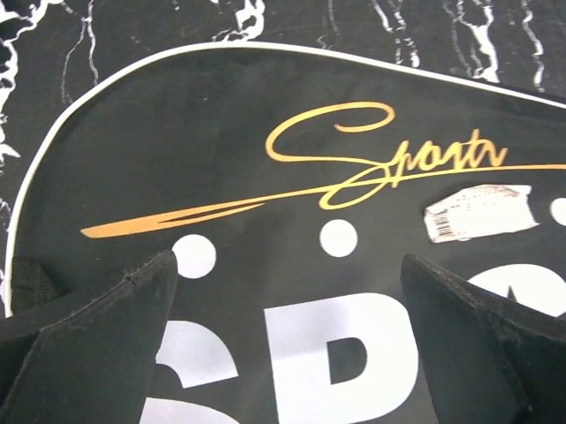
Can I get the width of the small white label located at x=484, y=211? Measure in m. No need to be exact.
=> 0.03 m
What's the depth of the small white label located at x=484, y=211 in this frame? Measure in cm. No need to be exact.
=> 20 cm
